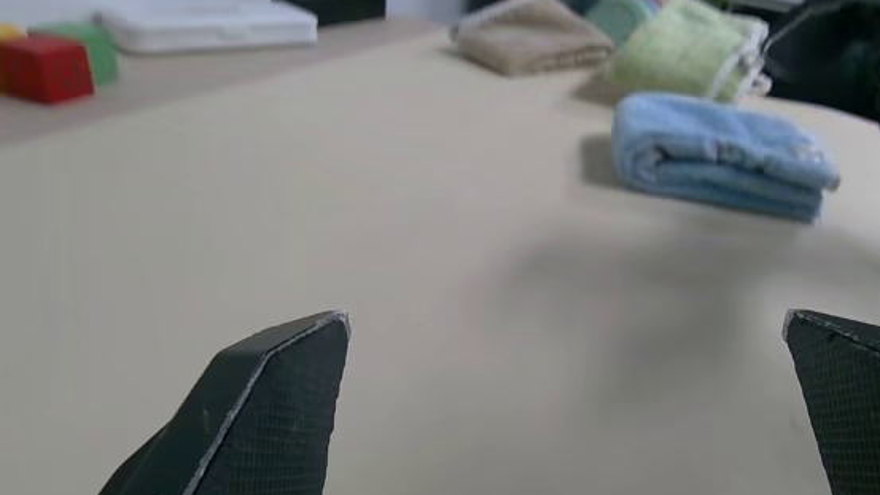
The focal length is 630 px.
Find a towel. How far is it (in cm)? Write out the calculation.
Position in the image: (694, 148)
Edge pixels: (613, 134), (839, 176)
Span in pixels = sqrt((839 - 613)^2 + (176 - 134)^2) = 230 px
Physical span: about 15.5 cm
Distance from the camera = focal length * physical span / span in pixels = 630 * 15.5 / 230 = 42.5 cm
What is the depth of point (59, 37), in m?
0.454
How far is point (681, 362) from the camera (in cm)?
26.4
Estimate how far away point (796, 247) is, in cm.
39.3
